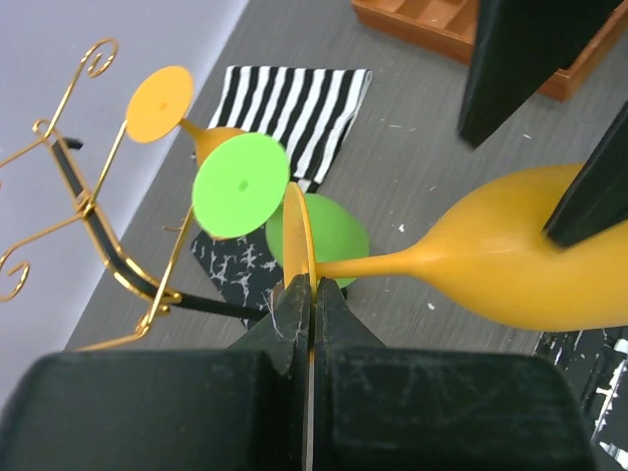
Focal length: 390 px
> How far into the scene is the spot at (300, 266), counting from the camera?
about 16.6 cm
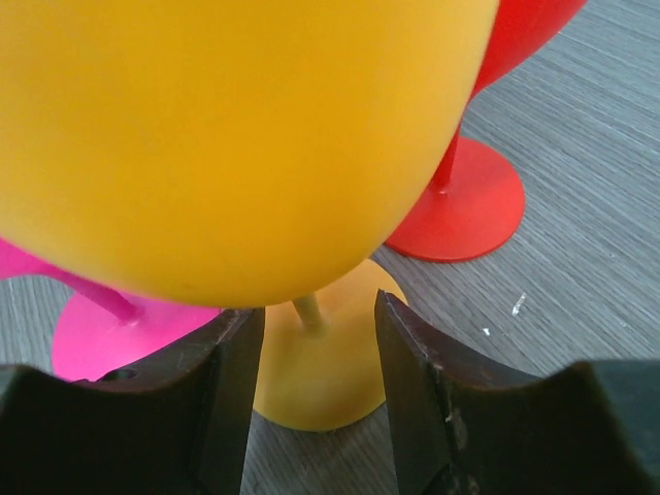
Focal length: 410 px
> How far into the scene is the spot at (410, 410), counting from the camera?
about 9.2 cm
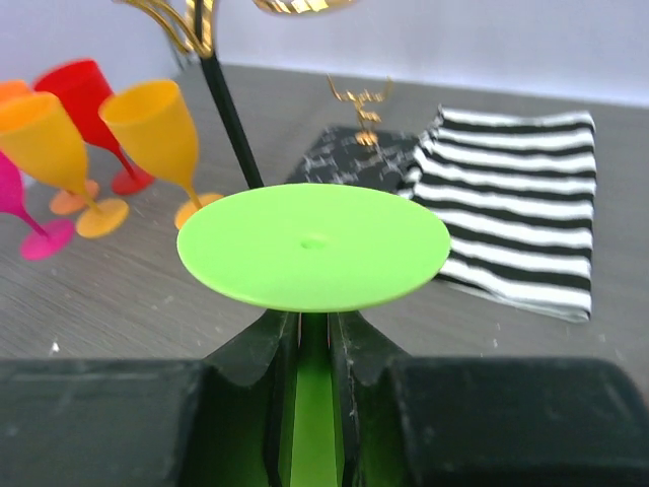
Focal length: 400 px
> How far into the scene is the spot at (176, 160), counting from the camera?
about 42.7 cm
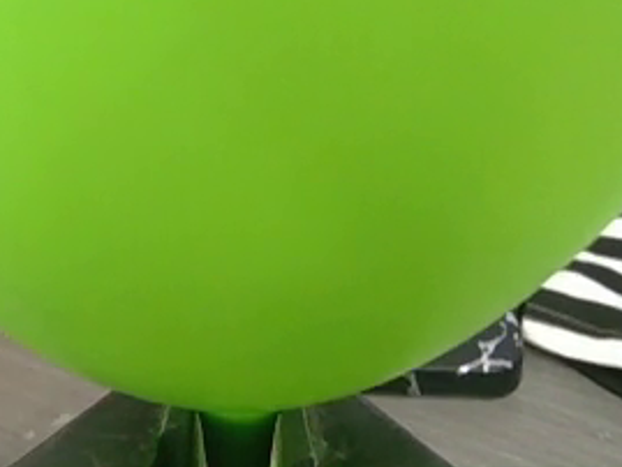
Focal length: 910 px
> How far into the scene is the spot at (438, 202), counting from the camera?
about 6.2 cm
